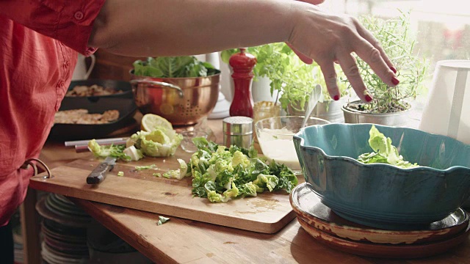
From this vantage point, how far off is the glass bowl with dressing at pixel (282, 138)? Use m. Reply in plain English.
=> The glass bowl with dressing at pixel (282, 138) lies at roughly 2.0 meters from the camera.
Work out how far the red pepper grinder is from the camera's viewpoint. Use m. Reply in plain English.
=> The red pepper grinder sits 2.3 meters from the camera.
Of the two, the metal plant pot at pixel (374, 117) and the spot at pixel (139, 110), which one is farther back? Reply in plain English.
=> Between the spot at pixel (139, 110) and the metal plant pot at pixel (374, 117), the one that lies farther from the camera is the spot at pixel (139, 110).
